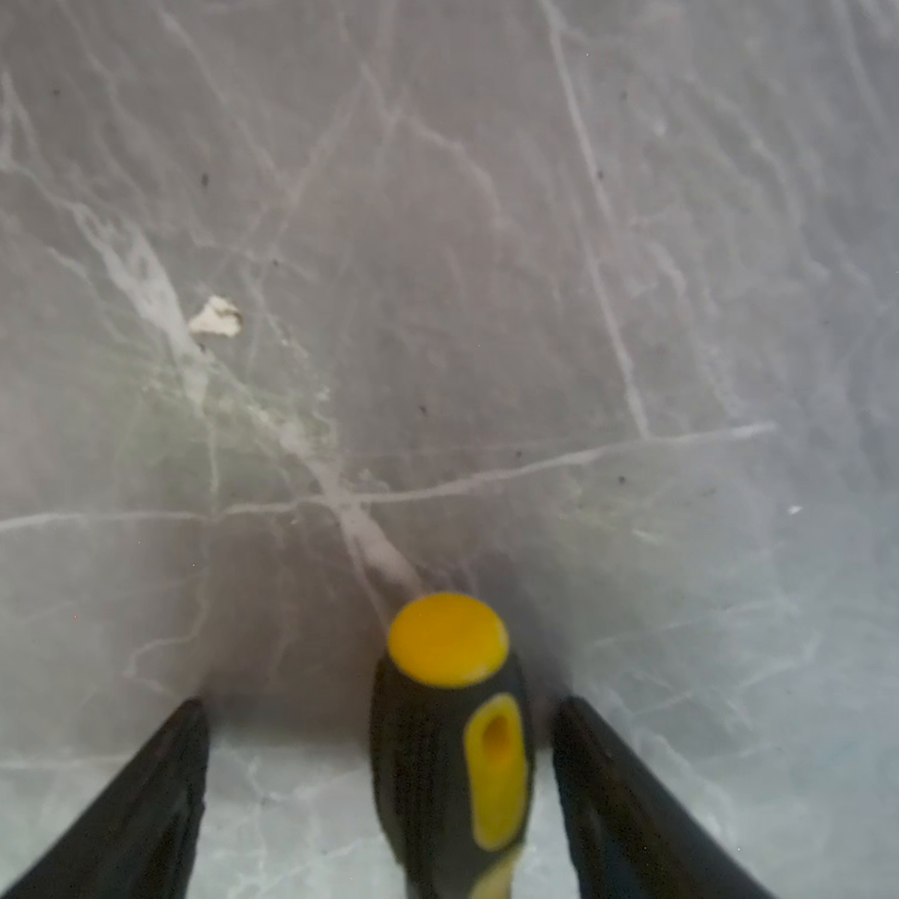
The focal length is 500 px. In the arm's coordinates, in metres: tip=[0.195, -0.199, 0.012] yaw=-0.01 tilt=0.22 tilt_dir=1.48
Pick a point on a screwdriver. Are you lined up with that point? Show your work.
Screwdriver: pixel (449, 735)
Spot straight below the gripper: (385, 733)
Error right in the image ≈ 0.008 m
Error up in the image ≈ 0.018 m
Image right, in the arm's axes = (cos(yaw), sin(yaw)) = (cos(-0.01), sin(-0.01)) = (1.000, -0.010)
Image up, in the arm's axes = (-sin(yaw), cos(yaw)) = (0.010, 1.000)
Move = error right * image right + error up * image up = 0.008 * (1.000, -0.010) + 0.018 * (0.010, 1.000) = (0.008, 0.018) m
Target = tip + move = (0.195, -0.199) + (0.008, 0.018) = (0.203, -0.181) m
Distance to move = sqrt(0.008^2 + 0.018^2) = 0.01970 m
Lined up (within 0.02 m)? 0.01970 < 0.02, so yes
